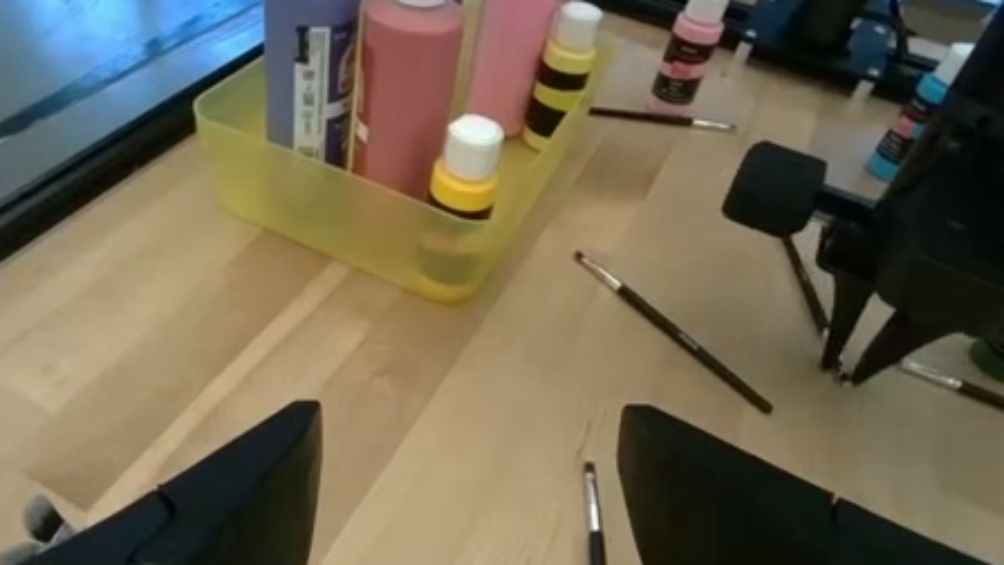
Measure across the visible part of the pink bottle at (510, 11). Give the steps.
Physical span ≈ 4.7 cm
Opposite edges: (481, 6), (552, 20)
Span in pixels = √((552 − 481)² + (20 − 6)²) = 72 px
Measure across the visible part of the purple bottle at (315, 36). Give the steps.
Physical span ≈ 4.6 cm
Opposite edges: (265, 33), (355, 40)
Span in pixels = √((355 − 265)² + (40 − 33)²) = 90 px
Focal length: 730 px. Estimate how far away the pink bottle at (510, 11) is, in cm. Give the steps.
Distance = focal length × physical span ÷ span in pixels = 730 × 4.7 ÷ 72 = 47.7 cm
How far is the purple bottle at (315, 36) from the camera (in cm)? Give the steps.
Distance = focal length × physical span ÷ span in pixels = 730 × 4.6 ÷ 90 = 37.3 cm
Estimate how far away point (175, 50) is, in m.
2.252
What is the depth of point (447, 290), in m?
0.396
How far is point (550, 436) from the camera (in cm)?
35.0
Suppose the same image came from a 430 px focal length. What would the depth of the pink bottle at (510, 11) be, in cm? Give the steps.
Distance = focal length × physical span ÷ span in pixels = 430 × 4.7 ÷ 72 = 28.1 cm
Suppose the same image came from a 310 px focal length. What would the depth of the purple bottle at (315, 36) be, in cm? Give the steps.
Distance = focal length × physical span ÷ span in pixels = 310 × 4.6 ÷ 90 = 15.8 cm
